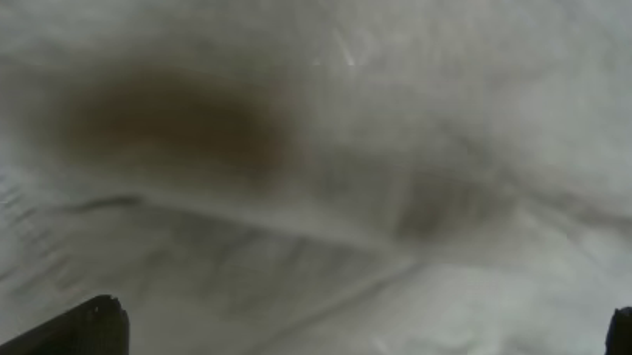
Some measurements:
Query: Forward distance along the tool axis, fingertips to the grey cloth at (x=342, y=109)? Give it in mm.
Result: Looks like 119 mm.
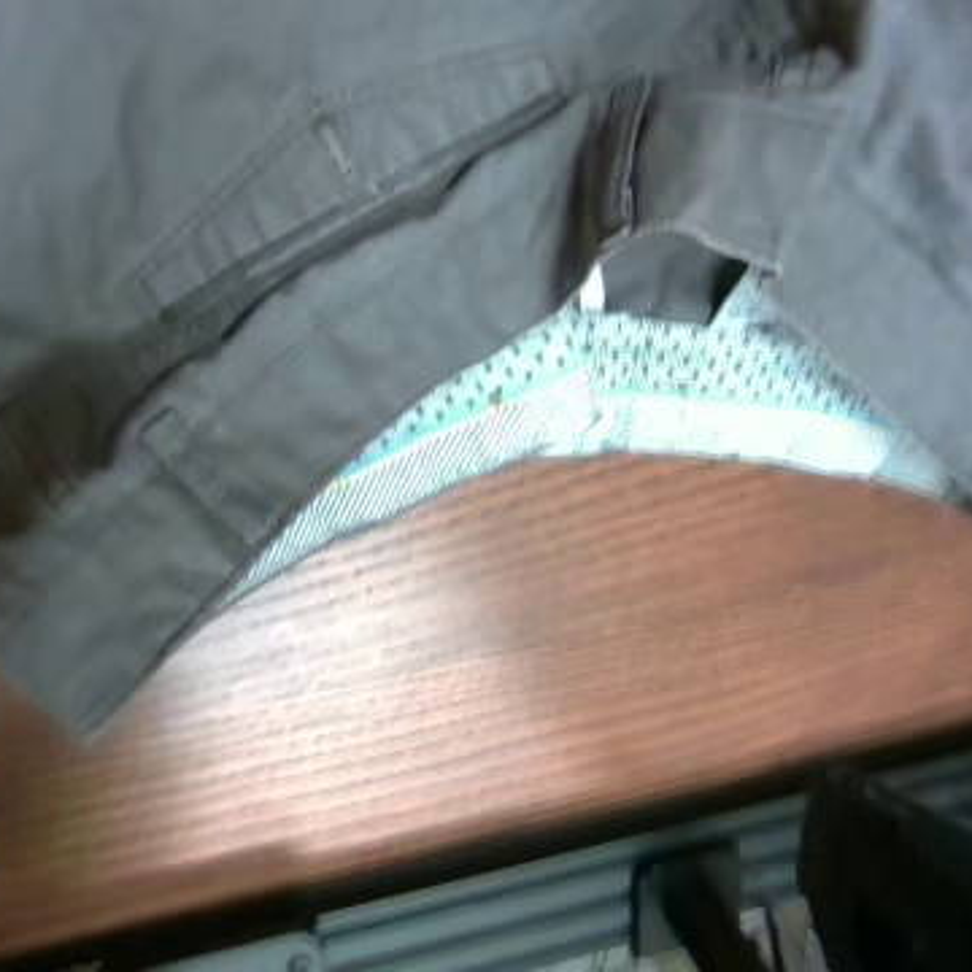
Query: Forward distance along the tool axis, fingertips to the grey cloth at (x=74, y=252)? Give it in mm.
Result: Looks like 176 mm.
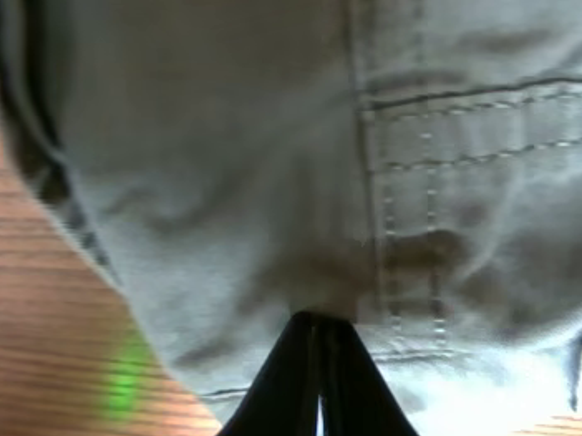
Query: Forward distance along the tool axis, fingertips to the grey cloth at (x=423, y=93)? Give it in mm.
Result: Looks like 13 mm.
